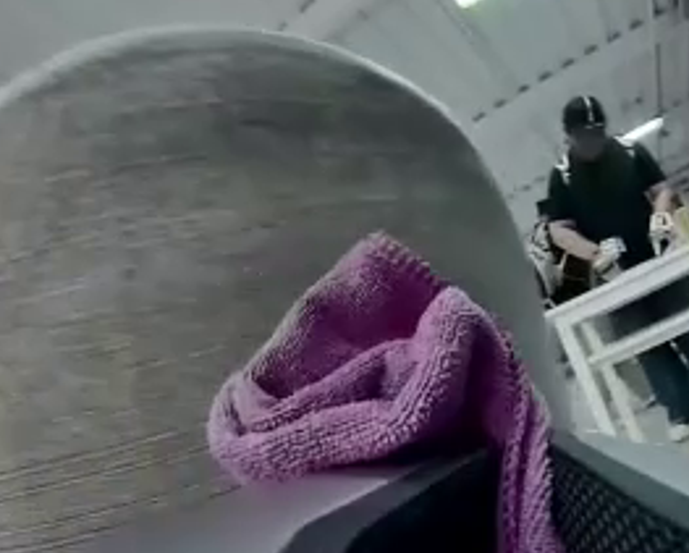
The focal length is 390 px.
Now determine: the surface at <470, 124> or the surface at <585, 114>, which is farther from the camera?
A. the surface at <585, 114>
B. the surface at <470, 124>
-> B.
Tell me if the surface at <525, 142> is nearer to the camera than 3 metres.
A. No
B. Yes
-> A.
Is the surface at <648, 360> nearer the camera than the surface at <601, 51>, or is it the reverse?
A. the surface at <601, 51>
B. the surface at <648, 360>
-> B.
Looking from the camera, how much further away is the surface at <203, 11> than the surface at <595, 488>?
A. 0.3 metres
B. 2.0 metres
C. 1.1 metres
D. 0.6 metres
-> B.
